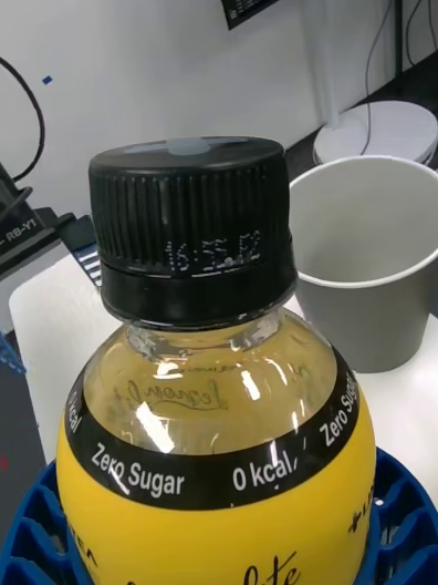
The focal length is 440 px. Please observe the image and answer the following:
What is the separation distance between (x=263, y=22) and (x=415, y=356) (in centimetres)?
175.9

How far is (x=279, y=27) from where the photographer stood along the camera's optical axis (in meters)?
1.884

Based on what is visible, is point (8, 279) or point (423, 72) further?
point (423, 72)

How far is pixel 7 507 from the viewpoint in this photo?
1.515 m

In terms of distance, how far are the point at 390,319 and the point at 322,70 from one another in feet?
6.452

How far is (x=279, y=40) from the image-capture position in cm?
192.1

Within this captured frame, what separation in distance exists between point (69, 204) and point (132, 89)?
21.12 inches

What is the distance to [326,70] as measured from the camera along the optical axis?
2050 millimetres

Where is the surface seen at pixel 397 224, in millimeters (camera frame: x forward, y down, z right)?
(583, -93, 242)

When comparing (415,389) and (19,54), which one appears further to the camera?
(19,54)

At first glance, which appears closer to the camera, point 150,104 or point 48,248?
point 48,248

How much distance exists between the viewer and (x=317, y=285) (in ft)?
1.456

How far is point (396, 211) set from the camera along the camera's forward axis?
0.567 metres

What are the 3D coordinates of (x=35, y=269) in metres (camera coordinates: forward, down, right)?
(1.918, -0.100, -0.803)

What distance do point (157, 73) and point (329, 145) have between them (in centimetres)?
91.5

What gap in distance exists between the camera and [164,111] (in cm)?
183.3

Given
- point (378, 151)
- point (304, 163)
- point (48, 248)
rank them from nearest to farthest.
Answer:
point (48, 248), point (378, 151), point (304, 163)

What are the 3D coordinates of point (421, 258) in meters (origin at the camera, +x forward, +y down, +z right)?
(0.583, -0.046, 0.276)

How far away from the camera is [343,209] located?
0.596 metres

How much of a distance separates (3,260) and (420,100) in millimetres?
2418

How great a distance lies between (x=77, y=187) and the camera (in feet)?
5.988

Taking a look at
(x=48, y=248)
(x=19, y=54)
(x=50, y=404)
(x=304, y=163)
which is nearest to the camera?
(x=48, y=248)

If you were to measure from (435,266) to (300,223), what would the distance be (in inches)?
7.74
